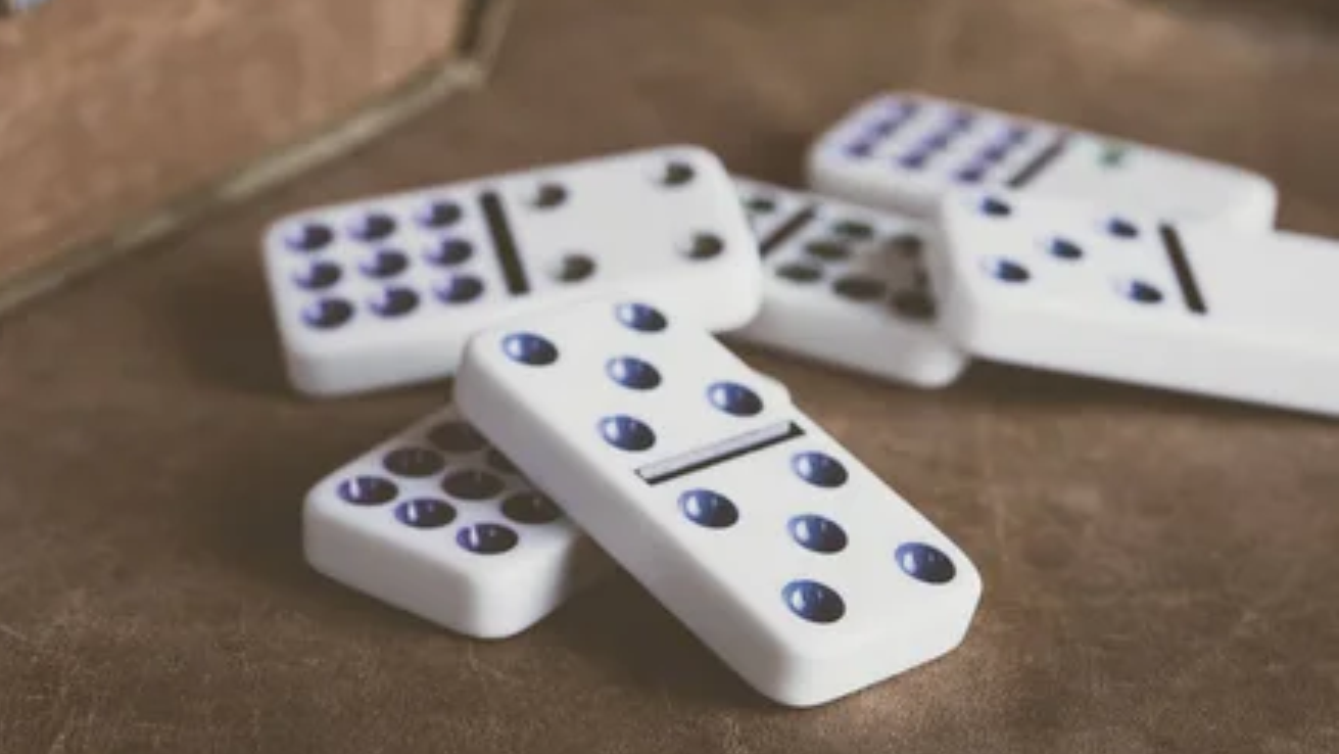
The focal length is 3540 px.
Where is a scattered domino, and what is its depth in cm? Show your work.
Position in the image: (721, 498)
Edge pixels: (488, 332), (936, 657)
Apparent size = √((936 - 488)² + (657 - 332)²) = 553 px
True size ≈ 4.6 cm
Distance = focal length × true size / apparent size = 3540 × 4.6 / 553 = 29.4 cm
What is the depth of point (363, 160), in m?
0.375
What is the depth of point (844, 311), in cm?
33.1
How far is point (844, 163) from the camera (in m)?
0.359
